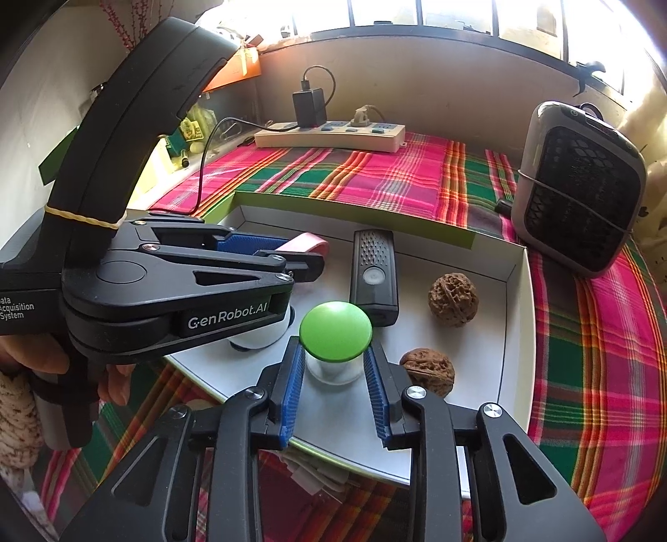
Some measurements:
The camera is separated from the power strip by 31 cm.
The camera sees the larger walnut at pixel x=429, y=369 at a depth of 10 cm.
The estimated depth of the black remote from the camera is 14 cm.
